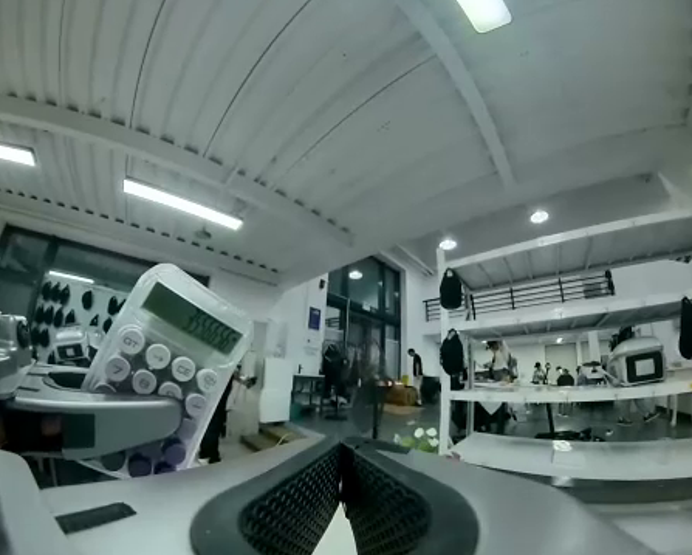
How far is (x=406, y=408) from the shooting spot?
4.87 m

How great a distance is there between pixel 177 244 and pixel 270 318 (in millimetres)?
1896

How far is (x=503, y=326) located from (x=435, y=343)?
6.49 metres

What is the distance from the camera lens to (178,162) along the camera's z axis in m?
1.71

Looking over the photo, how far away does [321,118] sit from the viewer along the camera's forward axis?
162.2 cm

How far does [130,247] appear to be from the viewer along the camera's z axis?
107.04 inches

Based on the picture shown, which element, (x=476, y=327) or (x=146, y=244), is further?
(x=146, y=244)

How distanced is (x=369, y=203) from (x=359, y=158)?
1.947 ft

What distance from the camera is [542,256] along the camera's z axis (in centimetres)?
125.4

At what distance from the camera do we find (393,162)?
197.4cm

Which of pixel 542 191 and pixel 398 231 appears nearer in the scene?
pixel 542 191

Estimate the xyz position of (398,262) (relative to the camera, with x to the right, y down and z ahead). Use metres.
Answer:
(1.549, -0.454, 6.895)

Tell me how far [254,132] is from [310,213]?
107.9 centimetres

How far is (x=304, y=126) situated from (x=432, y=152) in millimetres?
1034

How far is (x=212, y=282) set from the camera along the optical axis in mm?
3419

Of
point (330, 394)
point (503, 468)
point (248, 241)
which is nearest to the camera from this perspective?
point (503, 468)

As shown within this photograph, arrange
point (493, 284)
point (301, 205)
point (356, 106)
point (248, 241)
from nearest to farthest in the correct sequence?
point (356, 106), point (493, 284), point (301, 205), point (248, 241)

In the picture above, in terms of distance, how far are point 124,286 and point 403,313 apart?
6.39 metres

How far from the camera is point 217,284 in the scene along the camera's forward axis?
11.365 feet

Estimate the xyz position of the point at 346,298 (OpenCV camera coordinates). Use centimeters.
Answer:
(0.1, 48.1, 541.5)

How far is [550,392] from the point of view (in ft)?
2.72

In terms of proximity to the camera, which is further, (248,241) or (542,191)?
(248,241)

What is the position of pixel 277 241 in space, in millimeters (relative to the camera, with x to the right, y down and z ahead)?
(-944, -523, 3234)
